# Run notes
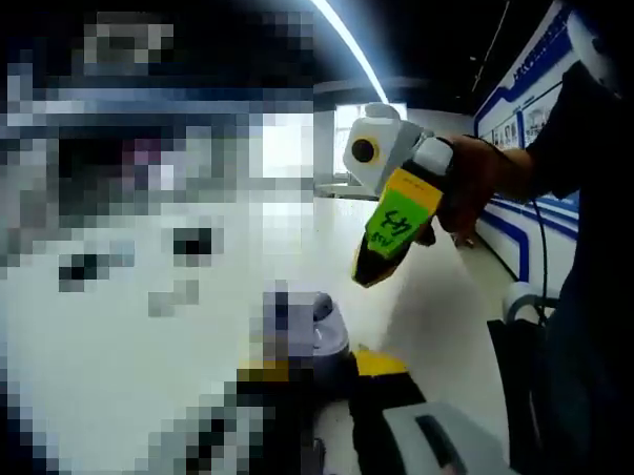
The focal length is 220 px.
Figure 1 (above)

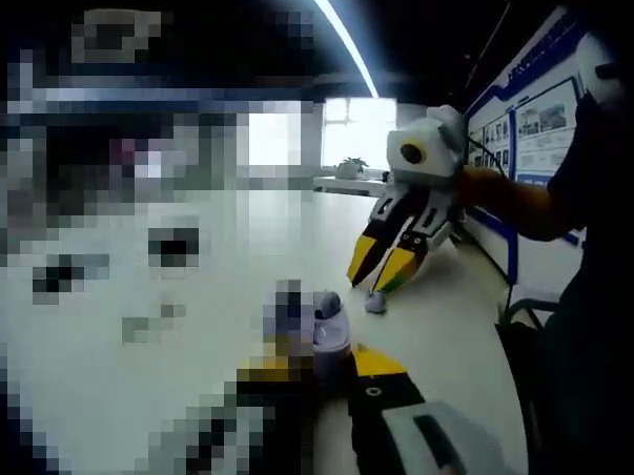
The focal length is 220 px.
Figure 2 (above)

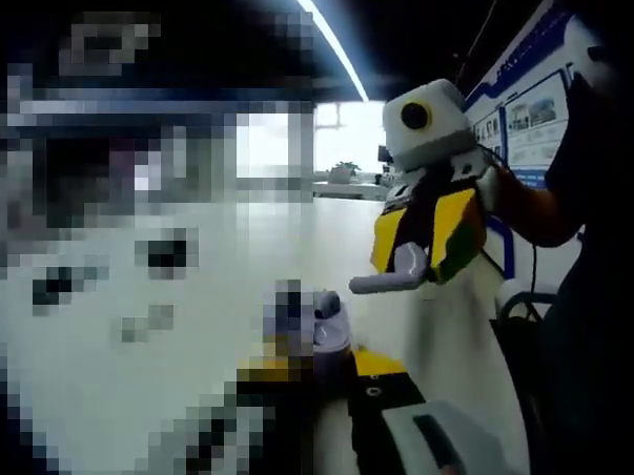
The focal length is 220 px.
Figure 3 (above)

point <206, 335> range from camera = 12.8cm
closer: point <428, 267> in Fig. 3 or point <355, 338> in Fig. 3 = Point <428, 267> in Fig. 3
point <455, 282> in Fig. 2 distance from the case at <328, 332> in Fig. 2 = 17.7cm
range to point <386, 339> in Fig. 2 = 13.0cm
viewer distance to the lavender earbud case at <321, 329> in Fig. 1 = 10.0cm
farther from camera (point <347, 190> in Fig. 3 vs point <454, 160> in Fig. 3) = Point <347, 190> in Fig. 3
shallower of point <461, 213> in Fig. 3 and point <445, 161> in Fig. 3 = Point <461, 213> in Fig. 3
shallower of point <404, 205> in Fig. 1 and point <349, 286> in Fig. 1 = Point <404, 205> in Fig. 1
